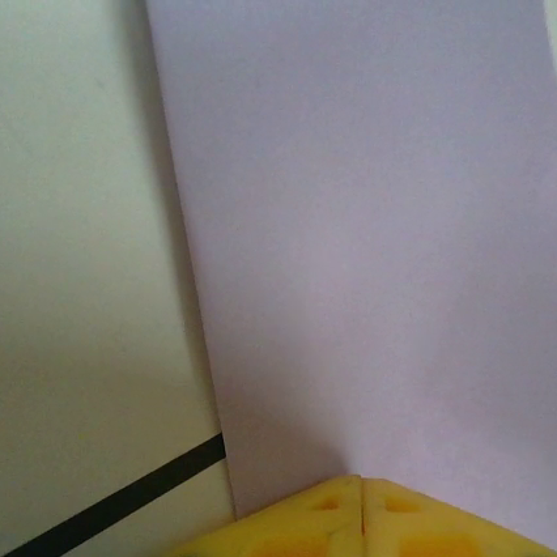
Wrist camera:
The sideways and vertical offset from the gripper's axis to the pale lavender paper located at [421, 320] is 1.3 cm right and 2.5 cm up.
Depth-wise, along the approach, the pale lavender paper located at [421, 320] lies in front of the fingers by 2.4 cm.
